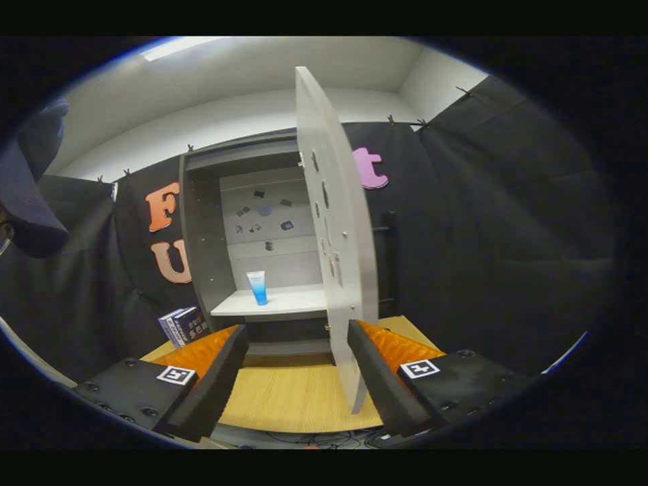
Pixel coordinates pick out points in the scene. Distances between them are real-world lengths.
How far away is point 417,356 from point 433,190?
1.07 m

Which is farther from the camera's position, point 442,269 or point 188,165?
point 442,269

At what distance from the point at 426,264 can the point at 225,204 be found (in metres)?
0.95

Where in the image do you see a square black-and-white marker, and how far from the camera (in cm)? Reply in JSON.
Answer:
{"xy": [175, 374], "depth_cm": 6.2}

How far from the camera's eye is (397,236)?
98.1 cm

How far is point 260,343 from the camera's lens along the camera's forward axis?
0.76 metres

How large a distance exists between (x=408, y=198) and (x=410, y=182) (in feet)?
0.30

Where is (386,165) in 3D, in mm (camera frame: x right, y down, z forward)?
(312, -431, 986)

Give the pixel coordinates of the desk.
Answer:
[289,398]

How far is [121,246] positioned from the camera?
93.9cm

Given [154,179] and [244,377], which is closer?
[244,377]

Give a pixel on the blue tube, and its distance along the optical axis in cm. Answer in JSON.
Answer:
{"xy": [257, 287], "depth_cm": 65.5}

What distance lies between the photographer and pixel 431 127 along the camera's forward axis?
939mm

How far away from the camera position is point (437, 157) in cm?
94.7

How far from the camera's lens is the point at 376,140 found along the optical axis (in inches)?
38.70

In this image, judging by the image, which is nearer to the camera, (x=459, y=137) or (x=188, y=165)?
(x=188, y=165)

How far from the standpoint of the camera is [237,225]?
0.84 metres

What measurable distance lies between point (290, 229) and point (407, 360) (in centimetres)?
79.8

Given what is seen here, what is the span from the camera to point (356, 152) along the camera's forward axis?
0.99 meters

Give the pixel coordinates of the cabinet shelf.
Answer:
[289,303]

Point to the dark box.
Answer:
[183,325]

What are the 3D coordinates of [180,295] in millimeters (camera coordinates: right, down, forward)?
(-771, 325, 988)
